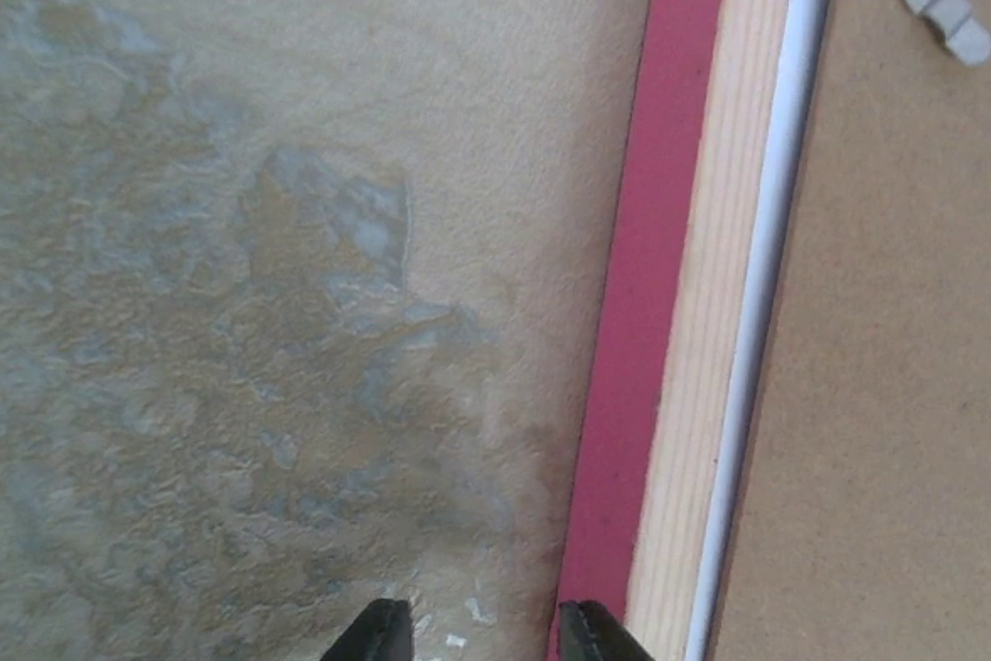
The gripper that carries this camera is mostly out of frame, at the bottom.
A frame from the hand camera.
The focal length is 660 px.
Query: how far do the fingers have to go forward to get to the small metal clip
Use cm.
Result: 11.0 cm
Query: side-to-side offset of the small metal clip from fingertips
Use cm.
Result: Right: 11.7 cm
